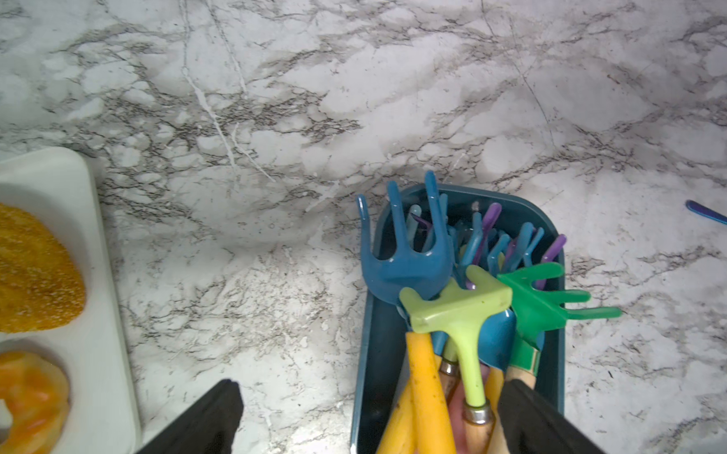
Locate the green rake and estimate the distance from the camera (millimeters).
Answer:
[538, 300], 191 millimeters

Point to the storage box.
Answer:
[382,352]

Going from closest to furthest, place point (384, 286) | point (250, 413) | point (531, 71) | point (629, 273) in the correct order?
1. point (384, 286)
2. point (250, 413)
3. point (629, 273)
4. point (531, 71)

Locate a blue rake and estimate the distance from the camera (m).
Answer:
[410,258], 0.209 m

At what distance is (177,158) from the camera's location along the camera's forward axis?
0.30 metres

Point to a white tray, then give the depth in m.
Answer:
(60, 173), 0.282 m

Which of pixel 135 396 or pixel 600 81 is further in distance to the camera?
pixel 600 81

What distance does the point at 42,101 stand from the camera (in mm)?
301

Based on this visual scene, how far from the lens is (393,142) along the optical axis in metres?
0.31

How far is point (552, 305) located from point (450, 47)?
0.971ft

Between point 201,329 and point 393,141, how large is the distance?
0.884 ft

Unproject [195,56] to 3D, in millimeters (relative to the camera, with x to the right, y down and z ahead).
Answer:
(-191, -182, 320)

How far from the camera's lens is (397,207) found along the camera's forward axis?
0.716 feet

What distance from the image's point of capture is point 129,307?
26.8 centimetres

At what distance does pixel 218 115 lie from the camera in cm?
30.8

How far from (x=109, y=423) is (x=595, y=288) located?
495 millimetres

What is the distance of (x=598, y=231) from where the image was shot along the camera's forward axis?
12.04 inches

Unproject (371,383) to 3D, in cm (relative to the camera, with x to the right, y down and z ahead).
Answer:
(0.7, 12.0, 22.1)

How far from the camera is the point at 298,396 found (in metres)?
0.26

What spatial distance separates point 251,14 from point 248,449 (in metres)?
0.44

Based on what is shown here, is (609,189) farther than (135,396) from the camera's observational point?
Yes

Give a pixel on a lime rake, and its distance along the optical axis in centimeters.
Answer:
(457, 305), 18.1 centimeters
